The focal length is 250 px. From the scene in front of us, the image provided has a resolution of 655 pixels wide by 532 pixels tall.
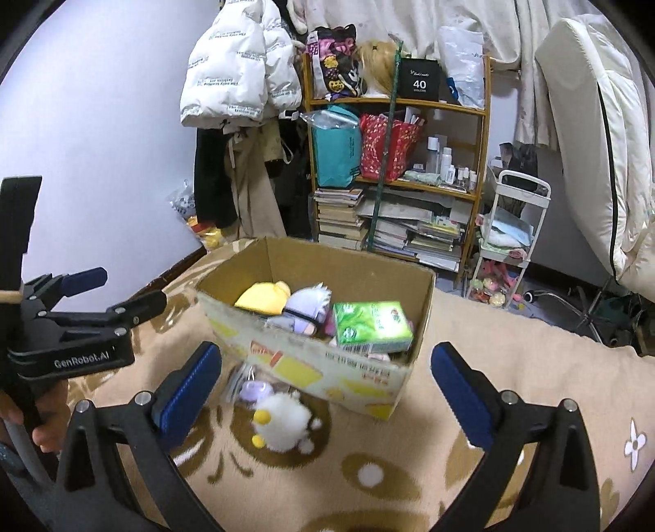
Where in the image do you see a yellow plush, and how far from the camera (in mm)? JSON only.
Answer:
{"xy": [264, 299], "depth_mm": 323}

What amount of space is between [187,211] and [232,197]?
224mm

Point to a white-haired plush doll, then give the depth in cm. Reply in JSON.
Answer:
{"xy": [307, 307], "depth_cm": 28.1}

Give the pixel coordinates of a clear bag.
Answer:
(252,387)

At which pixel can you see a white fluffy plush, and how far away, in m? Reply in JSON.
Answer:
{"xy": [282, 419], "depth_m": 0.206}

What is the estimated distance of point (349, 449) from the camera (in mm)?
216

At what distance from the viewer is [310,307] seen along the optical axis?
280mm

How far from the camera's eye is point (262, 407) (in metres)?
0.215

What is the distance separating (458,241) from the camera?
94.5 cm

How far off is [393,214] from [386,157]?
0.260m

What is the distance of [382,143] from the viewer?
822 millimetres

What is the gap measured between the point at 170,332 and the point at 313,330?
0.263 meters

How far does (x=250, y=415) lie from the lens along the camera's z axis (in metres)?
0.249

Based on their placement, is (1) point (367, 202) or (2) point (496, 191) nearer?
(2) point (496, 191)

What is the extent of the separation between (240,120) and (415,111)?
64.1 centimetres

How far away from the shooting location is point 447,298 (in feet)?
1.317

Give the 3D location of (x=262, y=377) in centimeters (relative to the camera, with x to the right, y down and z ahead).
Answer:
(-7.9, 13.1, 28.8)

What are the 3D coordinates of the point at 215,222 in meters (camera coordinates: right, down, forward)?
(-0.498, -0.219, 1.041)

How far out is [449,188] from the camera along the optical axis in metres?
0.830

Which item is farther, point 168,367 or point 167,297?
point 167,297

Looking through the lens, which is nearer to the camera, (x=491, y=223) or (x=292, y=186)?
(x=491, y=223)

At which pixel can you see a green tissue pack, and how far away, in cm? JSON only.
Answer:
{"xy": [370, 326], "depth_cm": 23.7}
